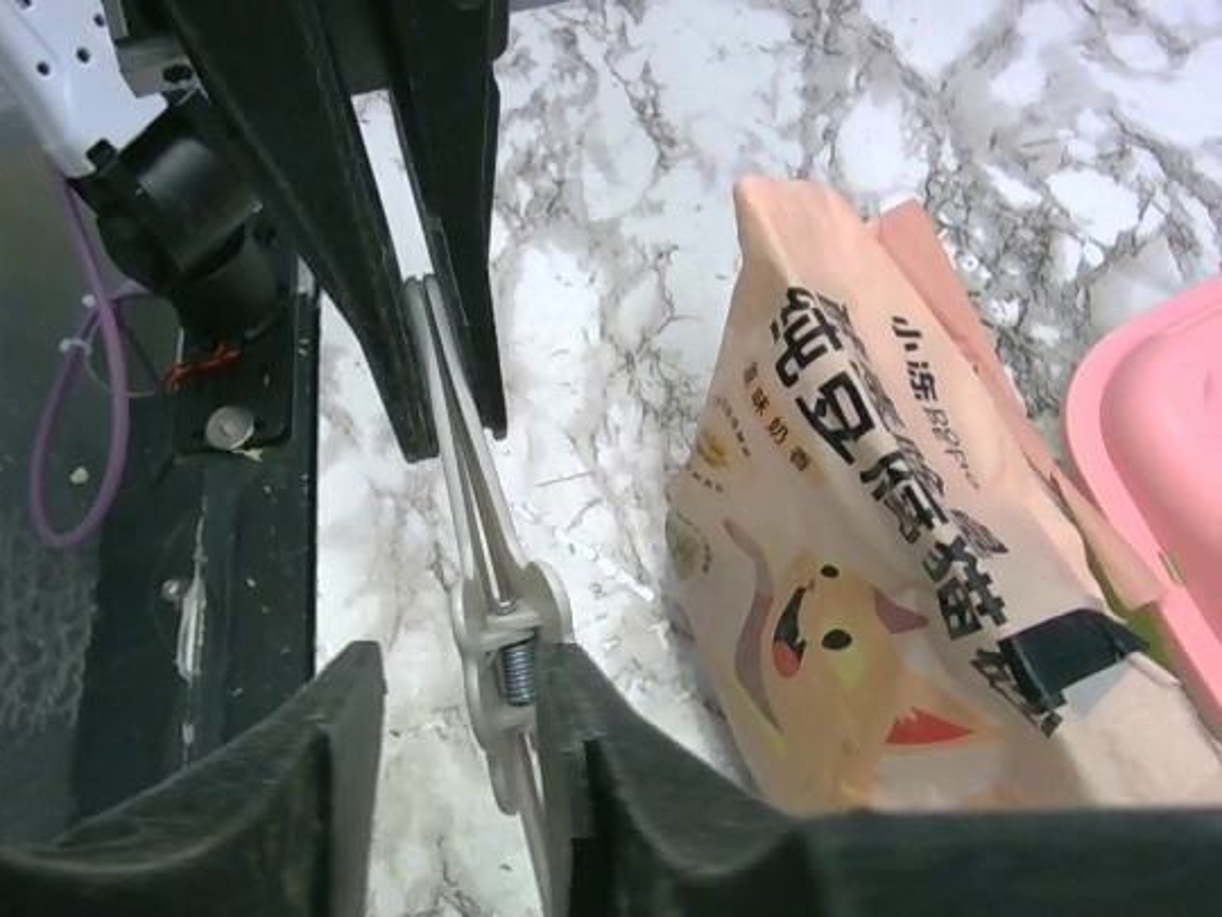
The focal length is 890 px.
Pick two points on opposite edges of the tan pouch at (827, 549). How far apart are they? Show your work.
Physical size ≈ 15.1 cm
Edges: (681, 607), (1054, 461)
Size in pixels = sqrt((1054 - 681)^2 + (607 - 461)^2) = 401 px
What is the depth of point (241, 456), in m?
0.52
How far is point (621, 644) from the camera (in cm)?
43.4
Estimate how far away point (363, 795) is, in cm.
12.9
